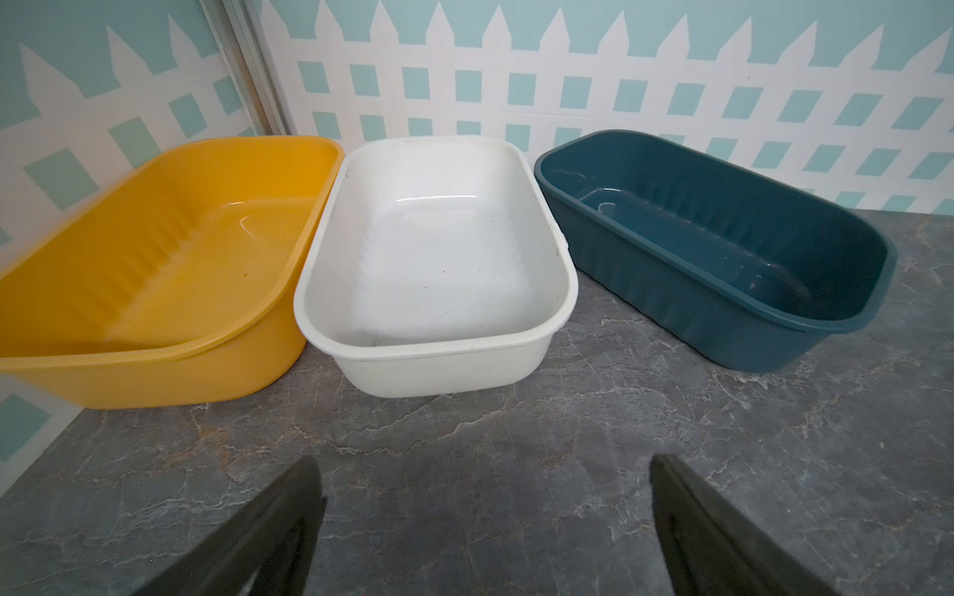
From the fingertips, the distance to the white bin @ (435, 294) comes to 0.19 m.
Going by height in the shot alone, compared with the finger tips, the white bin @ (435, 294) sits higher.
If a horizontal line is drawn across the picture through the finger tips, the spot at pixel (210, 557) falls below it.
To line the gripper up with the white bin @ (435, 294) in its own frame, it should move 0.04 m to the left and 0.04 m down.
